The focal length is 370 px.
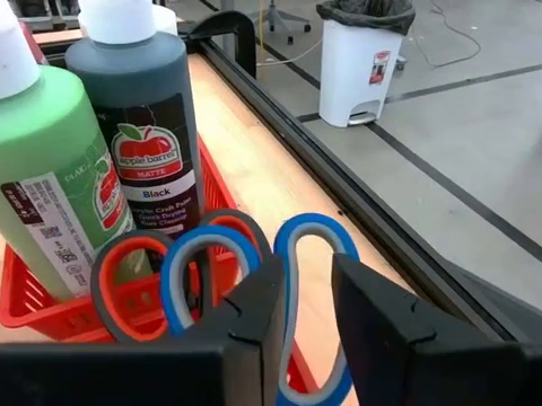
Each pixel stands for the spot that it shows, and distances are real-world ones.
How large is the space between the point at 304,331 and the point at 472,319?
0.090m

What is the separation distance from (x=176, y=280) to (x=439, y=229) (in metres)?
1.509

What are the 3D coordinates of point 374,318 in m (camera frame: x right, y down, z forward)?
(0.021, 0.023, 0.073)

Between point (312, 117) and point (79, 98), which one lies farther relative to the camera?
point (312, 117)

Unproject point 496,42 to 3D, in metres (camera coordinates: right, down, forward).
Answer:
(1.927, -1.377, 3.123)

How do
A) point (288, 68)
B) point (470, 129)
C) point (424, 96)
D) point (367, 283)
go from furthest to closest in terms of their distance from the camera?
1. point (288, 68)
2. point (424, 96)
3. point (470, 129)
4. point (367, 283)

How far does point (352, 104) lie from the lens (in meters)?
1.917

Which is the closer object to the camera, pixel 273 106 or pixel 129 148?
pixel 129 148

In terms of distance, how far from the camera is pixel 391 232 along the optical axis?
238mm

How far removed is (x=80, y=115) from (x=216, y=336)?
4.05 inches

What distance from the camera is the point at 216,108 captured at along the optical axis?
40.0 centimetres

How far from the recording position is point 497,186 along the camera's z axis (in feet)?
5.459

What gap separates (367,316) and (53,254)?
0.410ft

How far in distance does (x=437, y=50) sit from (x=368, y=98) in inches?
58.90

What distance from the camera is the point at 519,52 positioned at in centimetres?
294.3

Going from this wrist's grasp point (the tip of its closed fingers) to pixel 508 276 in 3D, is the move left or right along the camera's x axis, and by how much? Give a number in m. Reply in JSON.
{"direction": "right", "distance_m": 0.831}

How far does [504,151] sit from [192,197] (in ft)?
6.921

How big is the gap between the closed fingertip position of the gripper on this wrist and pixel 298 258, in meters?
0.139

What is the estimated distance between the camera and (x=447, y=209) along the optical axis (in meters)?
1.543

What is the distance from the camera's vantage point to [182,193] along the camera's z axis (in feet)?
0.607

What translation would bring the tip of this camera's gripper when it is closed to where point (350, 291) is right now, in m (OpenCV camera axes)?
(0.009, 0.002, -0.021)

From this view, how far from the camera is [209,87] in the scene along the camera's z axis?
44.0 centimetres

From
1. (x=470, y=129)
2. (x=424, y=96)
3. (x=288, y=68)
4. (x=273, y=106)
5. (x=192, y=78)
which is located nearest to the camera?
(x=273, y=106)

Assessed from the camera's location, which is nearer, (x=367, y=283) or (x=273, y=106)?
(x=367, y=283)

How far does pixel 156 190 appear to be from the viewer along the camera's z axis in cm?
17.6

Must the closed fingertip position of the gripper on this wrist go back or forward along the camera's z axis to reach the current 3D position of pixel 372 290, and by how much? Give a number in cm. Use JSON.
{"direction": "back", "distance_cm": 3.0}

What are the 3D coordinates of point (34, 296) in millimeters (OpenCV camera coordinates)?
(-113, 45, 174)
